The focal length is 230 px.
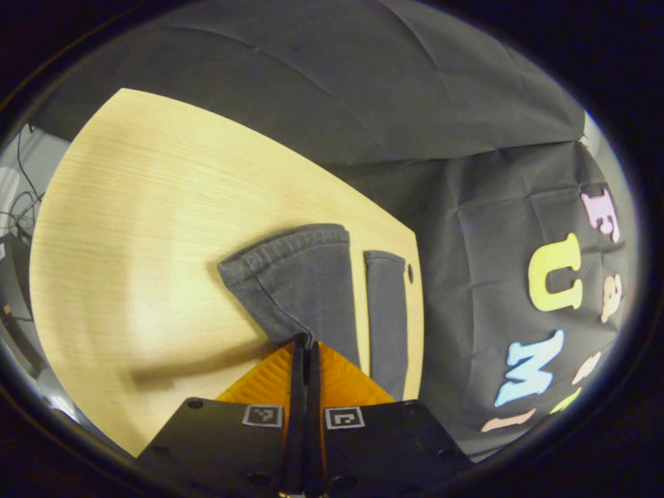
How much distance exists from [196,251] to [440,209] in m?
1.147

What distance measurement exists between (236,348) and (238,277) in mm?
68

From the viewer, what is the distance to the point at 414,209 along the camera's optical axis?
43.84 inches

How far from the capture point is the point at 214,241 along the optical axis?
157mm

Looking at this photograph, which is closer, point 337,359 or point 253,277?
point 337,359

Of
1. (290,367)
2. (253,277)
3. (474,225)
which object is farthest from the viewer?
(474,225)

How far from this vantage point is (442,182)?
107.9 centimetres

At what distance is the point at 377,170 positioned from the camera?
1.220m

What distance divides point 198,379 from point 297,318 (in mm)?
106

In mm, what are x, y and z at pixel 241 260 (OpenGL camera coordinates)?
(-69, -10, -158)

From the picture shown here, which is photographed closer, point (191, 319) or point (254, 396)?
point (254, 396)

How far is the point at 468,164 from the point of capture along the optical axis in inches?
40.13

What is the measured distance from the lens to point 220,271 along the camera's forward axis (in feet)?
0.474

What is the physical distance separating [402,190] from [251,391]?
128.5cm

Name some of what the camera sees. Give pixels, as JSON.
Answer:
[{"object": "table", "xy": [137, 228]}]

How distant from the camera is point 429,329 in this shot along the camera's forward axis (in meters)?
0.854

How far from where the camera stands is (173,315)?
0.115 meters

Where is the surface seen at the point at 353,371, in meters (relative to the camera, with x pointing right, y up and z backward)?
(0.014, -0.076, -0.104)
